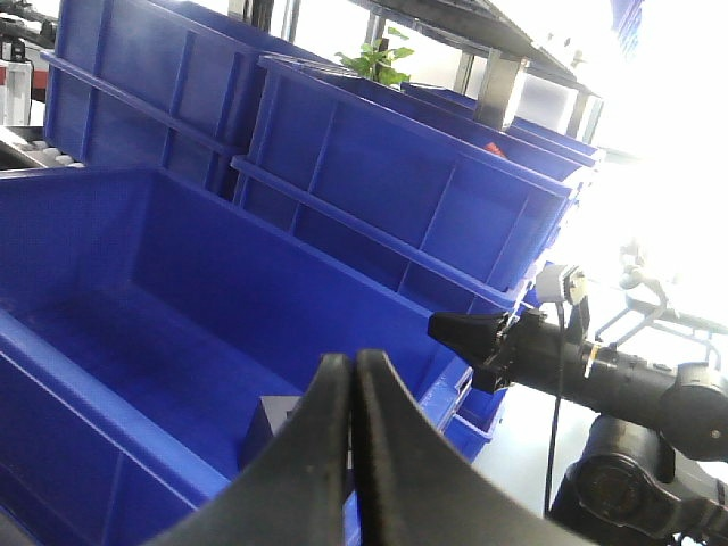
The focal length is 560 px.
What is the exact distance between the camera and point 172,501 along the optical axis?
32.2 cm

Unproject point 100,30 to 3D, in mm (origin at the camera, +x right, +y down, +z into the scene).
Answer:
(-436, -379, 974)

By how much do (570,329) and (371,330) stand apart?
8.80 inches

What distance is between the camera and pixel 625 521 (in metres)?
0.451

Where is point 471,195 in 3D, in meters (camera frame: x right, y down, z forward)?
(0.153, -0.068, 0.711)

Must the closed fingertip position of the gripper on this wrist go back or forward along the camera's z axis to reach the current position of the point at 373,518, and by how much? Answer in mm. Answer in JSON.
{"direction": "back", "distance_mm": 49}

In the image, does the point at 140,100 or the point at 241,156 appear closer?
the point at 241,156

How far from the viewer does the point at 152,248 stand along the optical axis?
2.428 ft

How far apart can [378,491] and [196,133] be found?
35.30 inches

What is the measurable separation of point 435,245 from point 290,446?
684 mm

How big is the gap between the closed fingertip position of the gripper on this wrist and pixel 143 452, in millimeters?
245

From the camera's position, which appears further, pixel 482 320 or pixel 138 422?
pixel 482 320

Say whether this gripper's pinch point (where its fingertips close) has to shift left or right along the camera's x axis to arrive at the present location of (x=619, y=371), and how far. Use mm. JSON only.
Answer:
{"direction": "right", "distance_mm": 219}

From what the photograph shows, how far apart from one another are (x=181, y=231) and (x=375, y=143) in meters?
0.280

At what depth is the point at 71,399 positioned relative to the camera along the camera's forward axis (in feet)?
1.107

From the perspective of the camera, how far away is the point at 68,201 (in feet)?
2.013

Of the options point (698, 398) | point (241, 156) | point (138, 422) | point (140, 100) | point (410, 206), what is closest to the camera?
point (138, 422)

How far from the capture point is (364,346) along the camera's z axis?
636 millimetres

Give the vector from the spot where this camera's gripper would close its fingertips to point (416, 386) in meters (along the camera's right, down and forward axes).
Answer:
(0.072, 0.122, 0.495)

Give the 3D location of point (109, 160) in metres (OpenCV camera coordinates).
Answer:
(-0.448, -0.162, 1.038)

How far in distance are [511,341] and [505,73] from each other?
0.698m

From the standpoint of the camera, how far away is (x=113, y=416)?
32.8cm

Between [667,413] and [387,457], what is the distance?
0.445 meters

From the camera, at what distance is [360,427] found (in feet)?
0.319

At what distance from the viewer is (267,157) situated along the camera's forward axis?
844 mm

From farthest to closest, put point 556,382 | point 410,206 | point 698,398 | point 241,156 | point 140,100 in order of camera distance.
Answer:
point 140,100 → point 241,156 → point 410,206 → point 556,382 → point 698,398
